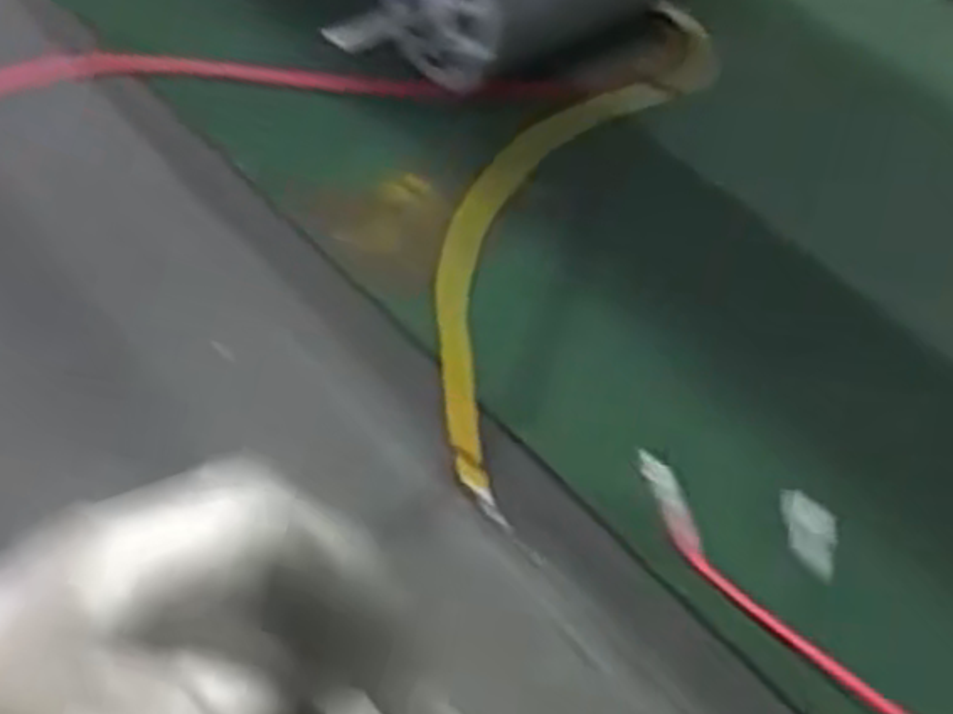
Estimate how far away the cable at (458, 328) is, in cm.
52.3
